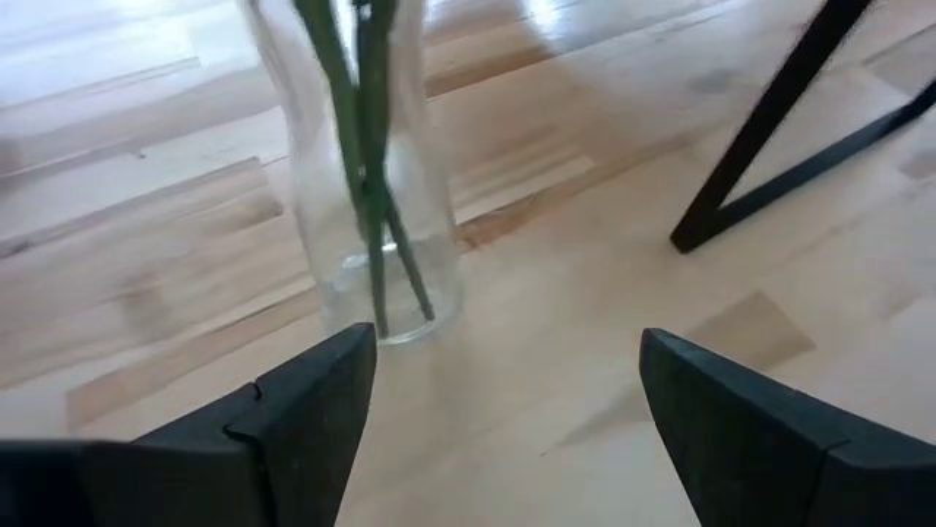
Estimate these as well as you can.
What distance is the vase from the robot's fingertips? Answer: 0.066m
